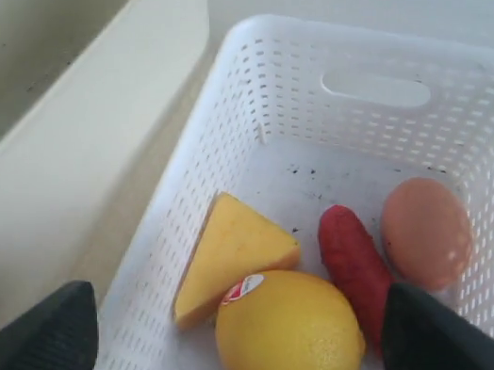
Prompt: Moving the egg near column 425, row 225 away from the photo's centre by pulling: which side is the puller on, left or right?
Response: Right

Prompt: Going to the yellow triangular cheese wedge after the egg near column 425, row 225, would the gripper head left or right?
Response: Left

